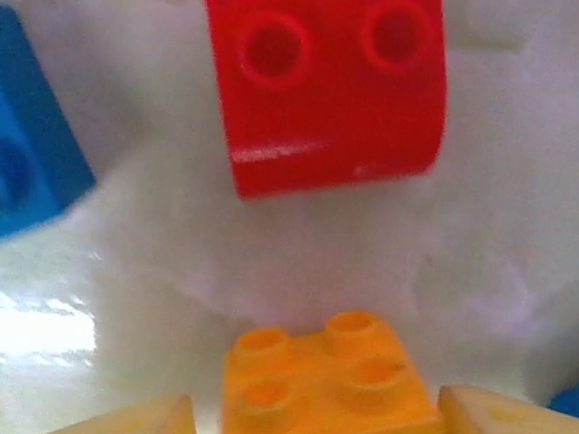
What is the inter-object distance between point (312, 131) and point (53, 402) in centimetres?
7.3

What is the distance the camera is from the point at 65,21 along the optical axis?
0.088m

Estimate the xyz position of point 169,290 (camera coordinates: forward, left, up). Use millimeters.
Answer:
(101, 22, -13)

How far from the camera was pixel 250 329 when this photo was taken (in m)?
0.105

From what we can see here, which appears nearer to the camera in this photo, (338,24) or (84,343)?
(338,24)

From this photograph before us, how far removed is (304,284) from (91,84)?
51mm

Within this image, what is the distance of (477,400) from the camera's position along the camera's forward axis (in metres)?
0.083

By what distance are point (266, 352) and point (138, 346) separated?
0.026 meters

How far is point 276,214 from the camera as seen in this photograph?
99mm

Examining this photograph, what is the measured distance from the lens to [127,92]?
9.1cm

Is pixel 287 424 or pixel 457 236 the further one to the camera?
pixel 457 236

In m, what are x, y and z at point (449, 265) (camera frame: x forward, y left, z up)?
(0.105, -0.030, -0.009)

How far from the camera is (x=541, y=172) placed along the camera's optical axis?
101 mm

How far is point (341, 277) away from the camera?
4.07 inches

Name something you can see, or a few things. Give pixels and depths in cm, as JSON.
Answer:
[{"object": "red brick", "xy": [322, 16], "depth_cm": 7.1}, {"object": "yellow brick", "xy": [328, 387], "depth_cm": 8.4}]

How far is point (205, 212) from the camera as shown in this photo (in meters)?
0.098

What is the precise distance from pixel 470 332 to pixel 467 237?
20mm
